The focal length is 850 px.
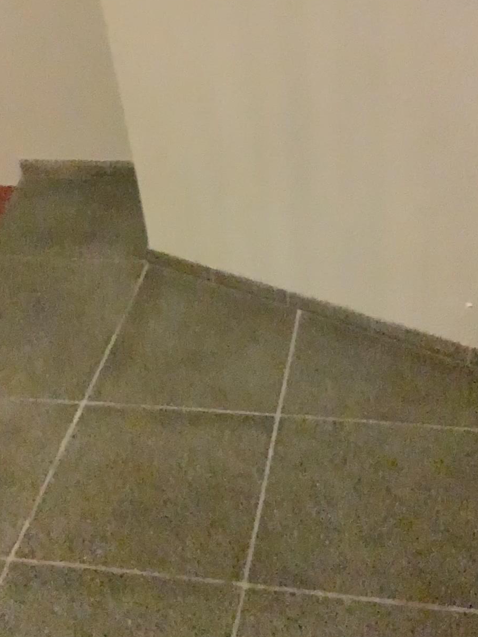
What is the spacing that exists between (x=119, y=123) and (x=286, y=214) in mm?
1260

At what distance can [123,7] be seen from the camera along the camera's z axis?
248 centimetres

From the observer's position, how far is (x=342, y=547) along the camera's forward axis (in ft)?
6.63

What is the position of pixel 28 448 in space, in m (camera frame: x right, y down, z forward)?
(-0.59, 0.36, 2.37)

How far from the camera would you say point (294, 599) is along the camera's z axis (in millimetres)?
1920

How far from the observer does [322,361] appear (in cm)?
255

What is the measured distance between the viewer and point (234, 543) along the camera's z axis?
206cm

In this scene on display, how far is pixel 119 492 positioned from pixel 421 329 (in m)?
1.00

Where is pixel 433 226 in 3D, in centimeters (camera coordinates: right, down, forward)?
(53, -25, 230)

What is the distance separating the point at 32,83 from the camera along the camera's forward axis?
343 centimetres

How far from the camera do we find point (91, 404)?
97.8 inches

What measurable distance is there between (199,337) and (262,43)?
3.05 feet

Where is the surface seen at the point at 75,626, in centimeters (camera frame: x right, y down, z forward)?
(-36, 69, 191)

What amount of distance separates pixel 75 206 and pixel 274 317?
114 cm

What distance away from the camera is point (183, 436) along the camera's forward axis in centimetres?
236

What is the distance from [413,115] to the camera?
2.14 m

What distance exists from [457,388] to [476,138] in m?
0.71
